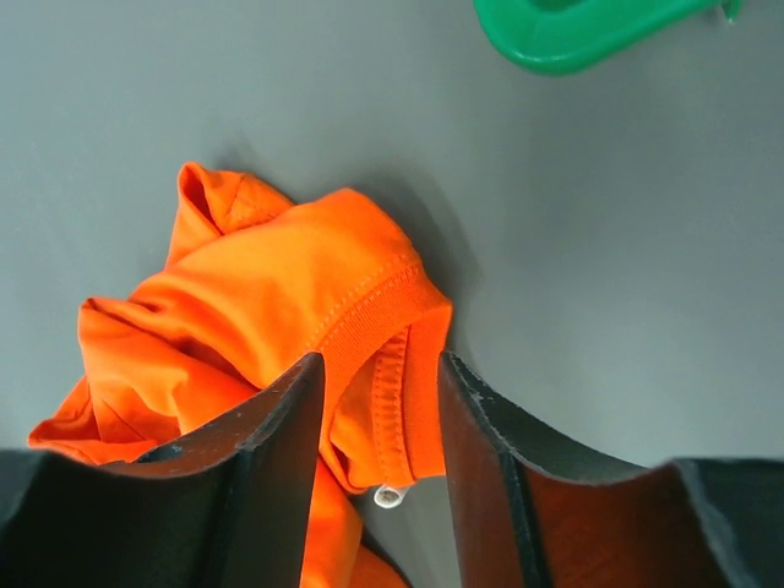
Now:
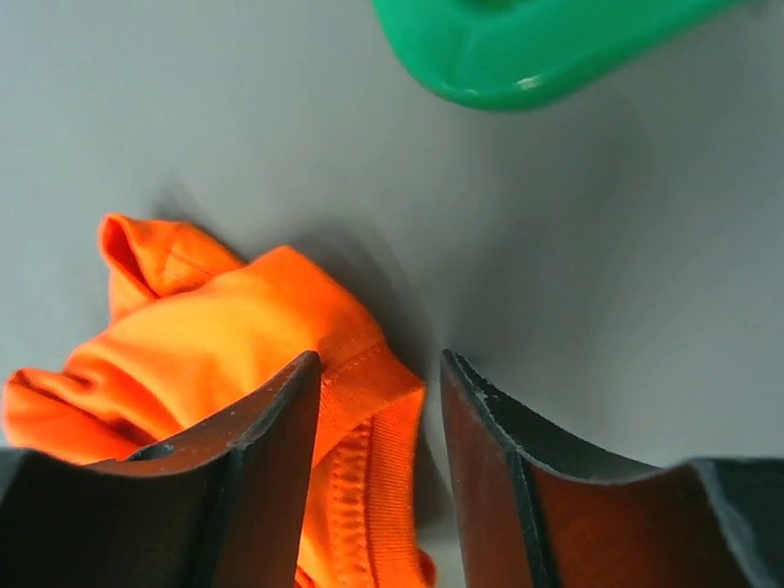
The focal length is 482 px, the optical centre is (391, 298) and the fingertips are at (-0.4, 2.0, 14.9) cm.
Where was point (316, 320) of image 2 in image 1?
[366, 247]
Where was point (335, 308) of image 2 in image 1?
[382, 237]
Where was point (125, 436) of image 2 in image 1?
[189, 355]
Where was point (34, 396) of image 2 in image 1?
[106, 318]
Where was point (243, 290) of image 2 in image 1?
[301, 227]
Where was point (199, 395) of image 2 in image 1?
[263, 311]
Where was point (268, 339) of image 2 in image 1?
[325, 265]
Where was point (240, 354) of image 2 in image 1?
[300, 277]
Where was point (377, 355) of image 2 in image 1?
[415, 274]
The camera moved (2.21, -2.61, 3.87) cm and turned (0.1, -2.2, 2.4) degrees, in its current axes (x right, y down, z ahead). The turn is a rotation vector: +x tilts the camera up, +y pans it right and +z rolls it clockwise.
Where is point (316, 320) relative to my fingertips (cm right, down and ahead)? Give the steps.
Same point in image 1: (366, 247)
Lens distortion: small
With the camera's turn undone = (366, 247) rotated by (-0.1, 2.2, -2.4) degrees = (382, 249)
Parallax in y = 249 - 320 = -71 px
Pixels from centre = 249 - 298 = -49 px
Depth = (focal length × move down - pixels from centre × move ahead) / parallax = (482 × (-2.61) - (-49) × 3.87) / (-71) = (-1258.02 - (-189.63)) / (-71) = -1068.39 / (-71) = 15.0 cm
Right of the camera = (x - centre x) × depth / focal length = (316 - 391) × 15.0 / 482 = -2.3 cm
Down from the camera = (y - centre y) × depth / focal length = (320 - 298) × 15.0 / 482 = 0.7 cm
Offset = (right, down, depth) - fingertips = (-2.3, 0.7, 15.0) - (-0.4, 2.0, 14.9) = (-1.9, -1.3, 0.1) cm
Would closing now pinch that exact spot? maybe
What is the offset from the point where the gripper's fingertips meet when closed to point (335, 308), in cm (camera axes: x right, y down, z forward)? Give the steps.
Same point in image 1: (382, 237)
Lens distortion: small
With the camera's turn undone = (382, 237) rotated by (-0.1, 2.2, -2.4) degrees = (398, 238)
Parallax in y = 238 - 308 = -70 px
Pixels from centre = 238 - 298 = -60 px
Depth = (focal length × move down - pixels from centre × move ahead) / parallax = (482 × (-2.61) - (-60) × 3.87) / (-70) = (-1258.02 - (-232.2)) / (-70) = -1025.82 / (-70) = 14.7 cm
Right of the camera = (x - centre x) × depth / focal length = (335 - 391) × 14.7 / 482 = -1.7 cm
Down from the camera = (y - centre y) × depth / focal length = (308 - 298) × 14.7 / 482 = 0.3 cm
Offset = (right, down, depth) - fingertips = (-1.7, 0.3, 14.7) - (-0.4, 2.0, 14.9) = (-1.3, -1.7, -0.2) cm
Would closing now pinch that exact spot? maybe
